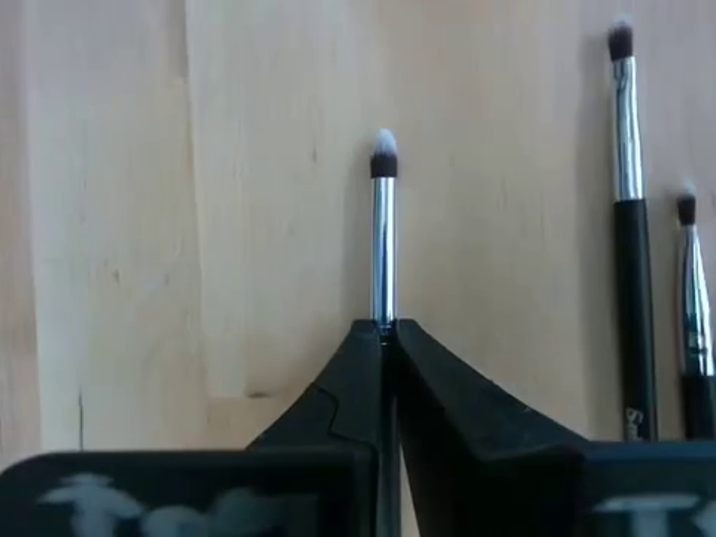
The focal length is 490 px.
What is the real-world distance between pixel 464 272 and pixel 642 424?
1.87 inches

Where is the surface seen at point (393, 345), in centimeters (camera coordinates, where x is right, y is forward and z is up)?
(0.7, 9.7, -1.5)

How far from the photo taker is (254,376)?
0.113m

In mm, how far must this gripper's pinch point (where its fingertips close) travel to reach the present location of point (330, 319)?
16

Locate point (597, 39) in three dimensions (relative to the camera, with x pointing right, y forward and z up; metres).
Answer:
(0.052, 0.106, 0.050)

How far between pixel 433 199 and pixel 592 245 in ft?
0.117

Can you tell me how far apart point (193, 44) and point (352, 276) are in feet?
0.228

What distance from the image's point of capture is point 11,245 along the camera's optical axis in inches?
4.81

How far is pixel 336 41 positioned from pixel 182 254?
0.205 feet

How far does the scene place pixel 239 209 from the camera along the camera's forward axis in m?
0.115

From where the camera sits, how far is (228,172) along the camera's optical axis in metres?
0.115

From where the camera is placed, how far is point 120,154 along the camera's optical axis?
119 millimetres

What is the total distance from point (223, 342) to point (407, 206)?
54mm

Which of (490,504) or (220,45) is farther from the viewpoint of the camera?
(220,45)

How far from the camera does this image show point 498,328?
0.351 ft

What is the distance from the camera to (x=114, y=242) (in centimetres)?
11.9

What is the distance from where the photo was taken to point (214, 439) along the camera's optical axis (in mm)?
114

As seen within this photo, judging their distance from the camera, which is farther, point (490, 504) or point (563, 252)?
point (563, 252)

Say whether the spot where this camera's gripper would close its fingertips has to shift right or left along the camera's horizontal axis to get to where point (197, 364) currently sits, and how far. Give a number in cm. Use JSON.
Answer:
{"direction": "left", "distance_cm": 4.7}

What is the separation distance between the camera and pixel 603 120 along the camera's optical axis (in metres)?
0.105

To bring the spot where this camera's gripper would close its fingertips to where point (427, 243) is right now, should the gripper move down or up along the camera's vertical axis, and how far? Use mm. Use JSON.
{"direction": "up", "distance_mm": 23}

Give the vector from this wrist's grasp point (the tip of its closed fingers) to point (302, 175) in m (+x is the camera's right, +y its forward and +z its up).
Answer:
(-0.021, 0.004, 0.039)

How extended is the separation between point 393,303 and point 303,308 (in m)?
0.021

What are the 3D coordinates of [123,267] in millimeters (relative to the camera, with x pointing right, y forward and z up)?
(-58, 118, 0)
